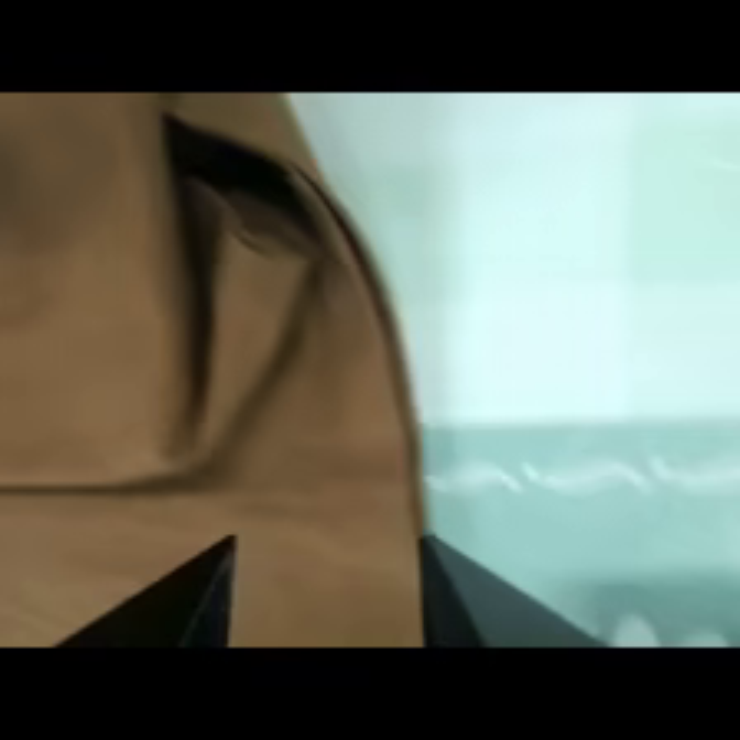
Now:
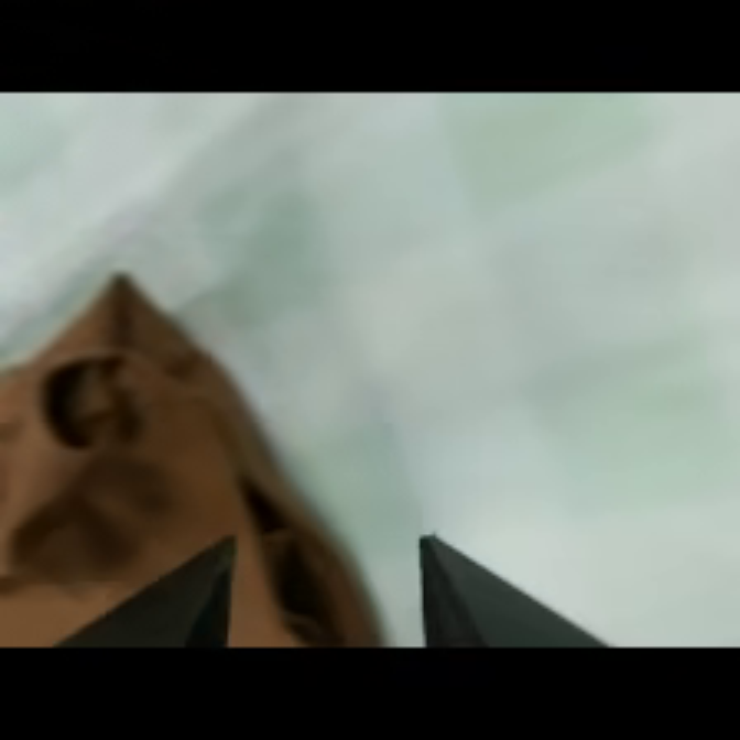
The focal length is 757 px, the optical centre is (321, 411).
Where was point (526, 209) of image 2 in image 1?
out of view
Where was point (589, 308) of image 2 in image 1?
out of view
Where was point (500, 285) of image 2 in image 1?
out of view
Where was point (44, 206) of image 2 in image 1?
out of view
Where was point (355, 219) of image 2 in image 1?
out of view
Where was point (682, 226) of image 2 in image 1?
out of view
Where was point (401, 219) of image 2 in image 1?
out of view
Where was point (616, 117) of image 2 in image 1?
out of view
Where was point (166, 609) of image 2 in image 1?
on the gripper
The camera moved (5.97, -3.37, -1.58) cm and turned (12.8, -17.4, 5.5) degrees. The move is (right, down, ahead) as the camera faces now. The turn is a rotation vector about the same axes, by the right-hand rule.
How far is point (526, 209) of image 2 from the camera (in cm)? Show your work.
Match in image 1: out of view, so can't triangulate
Estimated depth ~ 17.6 cm
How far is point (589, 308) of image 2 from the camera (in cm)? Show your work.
Match in image 1: out of view, so can't triangulate
Estimated depth ~ 17.6 cm
